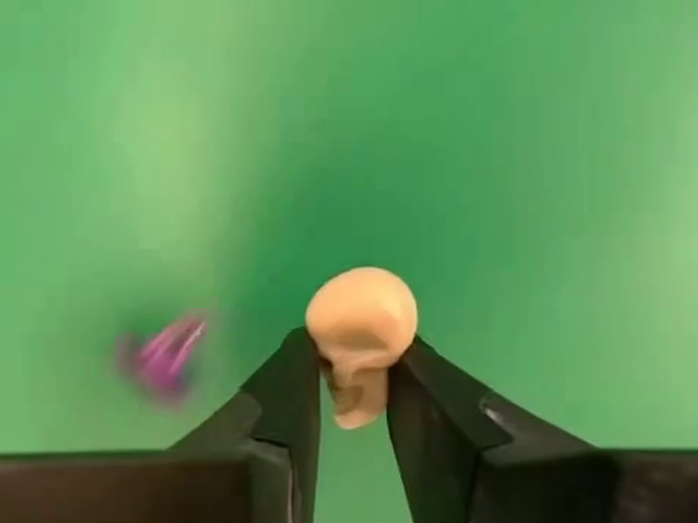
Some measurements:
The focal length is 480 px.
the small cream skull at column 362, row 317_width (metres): 0.018
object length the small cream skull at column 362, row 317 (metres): 0.027
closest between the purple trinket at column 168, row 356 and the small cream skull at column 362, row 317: small cream skull
